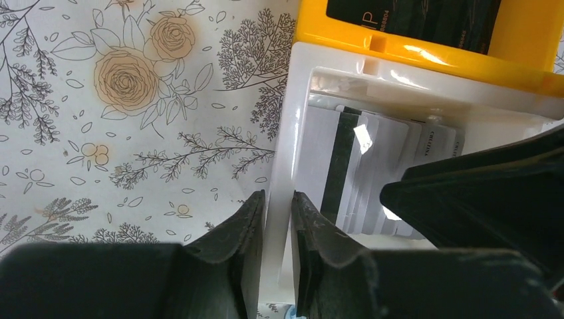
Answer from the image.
As far as I can tell, the spot at pixel (29, 146) is 18.0 centimeters from the camera.
The distance from the camera to the spot at pixel (31, 21) comes out to 16.9 centimeters.
A straight line from the spot at pixel (88, 70) to the spot at pixel (31, 21) would be 3.9 centimeters long.
